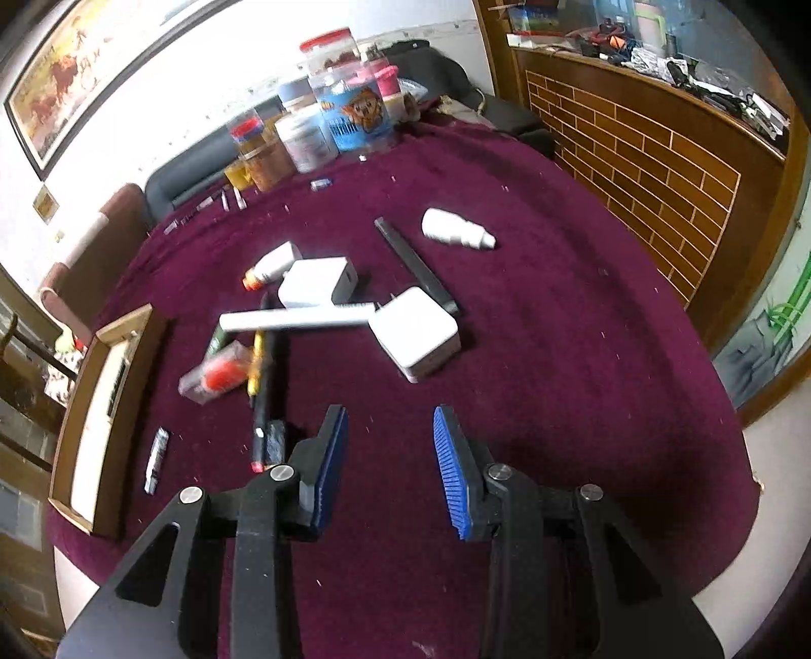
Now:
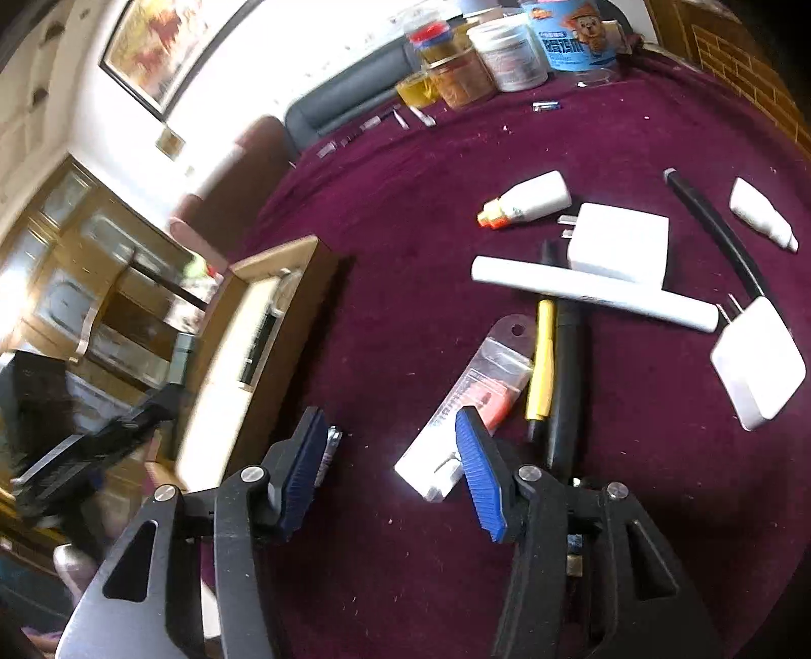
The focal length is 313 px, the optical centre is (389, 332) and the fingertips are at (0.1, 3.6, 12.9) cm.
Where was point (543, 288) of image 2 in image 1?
[258, 326]
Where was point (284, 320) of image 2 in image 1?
[129, 369]
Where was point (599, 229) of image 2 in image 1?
[299, 278]
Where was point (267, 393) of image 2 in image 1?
[122, 430]
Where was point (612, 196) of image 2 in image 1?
[333, 249]
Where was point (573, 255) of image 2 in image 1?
[281, 298]
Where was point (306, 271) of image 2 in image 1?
[143, 333]
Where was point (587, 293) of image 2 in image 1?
[283, 321]
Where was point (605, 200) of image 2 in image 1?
[328, 254]
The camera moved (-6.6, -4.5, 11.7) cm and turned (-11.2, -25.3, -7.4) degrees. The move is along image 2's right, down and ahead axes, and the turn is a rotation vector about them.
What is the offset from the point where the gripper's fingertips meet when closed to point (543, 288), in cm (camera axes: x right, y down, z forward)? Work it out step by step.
Same point in image 1: (258, 326)
Lens distortion: too large to triangulate
Depth by eye ~ 14.5 cm
Right of the camera ~ 7.9 cm
Down from the camera ~ -2.2 cm
From the fingertips = (right, down, depth) - fingertips = (7.9, -2.2, 14.5) - (0.1, 3.6, 12.9) = (7.8, -5.8, 1.6) cm
Is that point where the fingertips would close? no
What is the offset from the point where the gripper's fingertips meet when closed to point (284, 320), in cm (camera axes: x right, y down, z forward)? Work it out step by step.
Same point in image 1: (129, 369)
Lens distortion: too large to triangulate
Depth by eye ~ 25.0 cm
Right of the camera ~ -8.7 cm
Down from the camera ~ -1.0 cm
From the fingertips = (right, down, depth) - fingertips = (-8.7, -1.0, 25.0) - (0.1, 3.6, 12.9) = (-8.8, -4.6, 12.1) cm
Is that point where the fingertips would close? no
